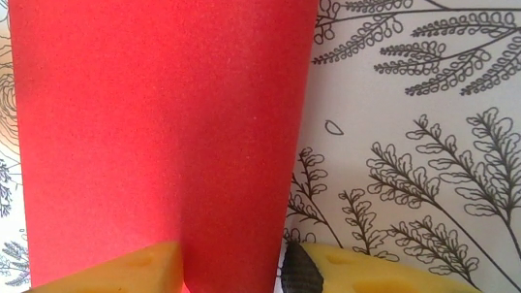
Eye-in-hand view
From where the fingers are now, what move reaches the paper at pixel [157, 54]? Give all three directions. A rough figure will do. The three-part move needed to put the fingertips on the paper at pixel [157, 54] is 2 centimetres left, 5 centimetres up and 2 centimetres forward.
